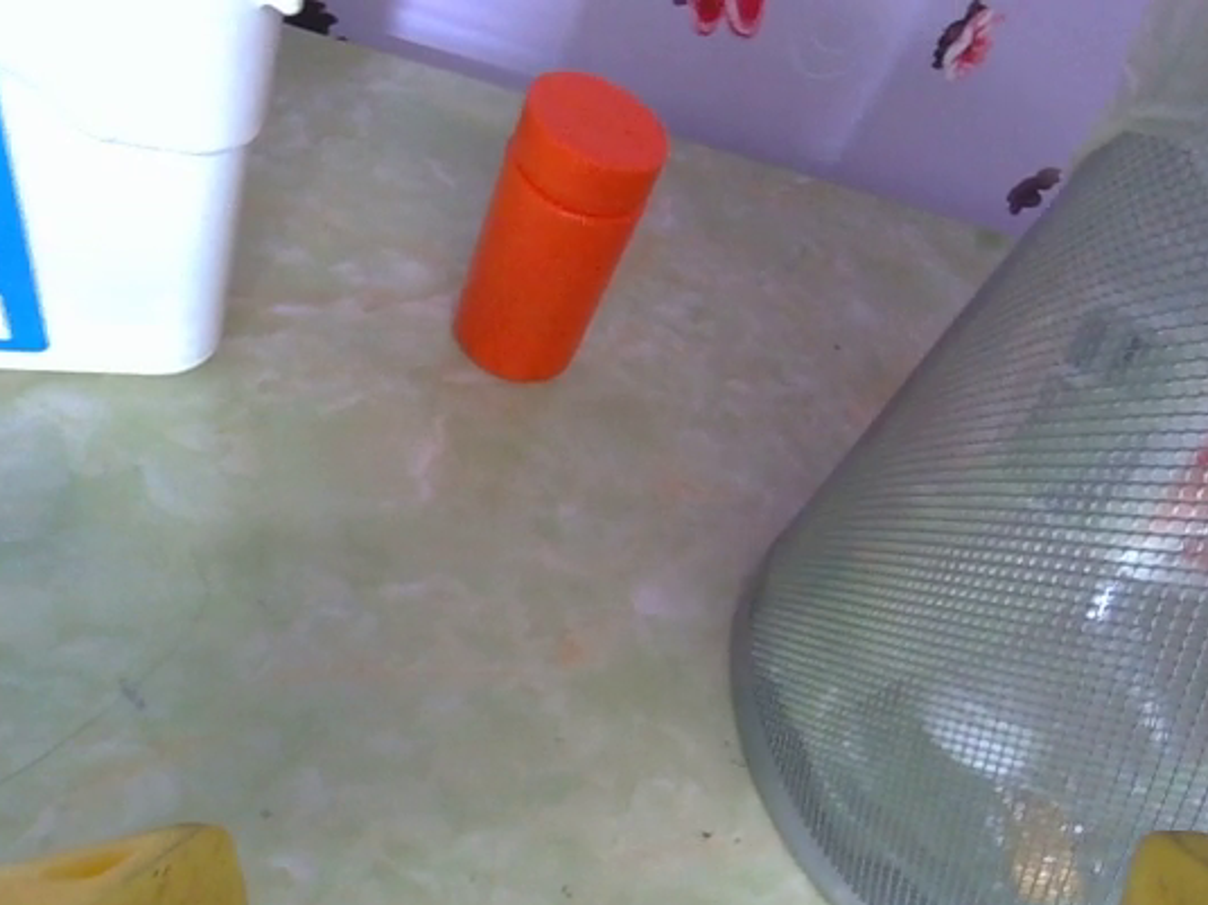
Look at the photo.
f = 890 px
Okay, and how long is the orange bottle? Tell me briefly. About 117 mm, I think.
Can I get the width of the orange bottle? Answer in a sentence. It's about 48 mm across.
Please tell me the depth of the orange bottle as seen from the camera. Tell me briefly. About 287 mm.
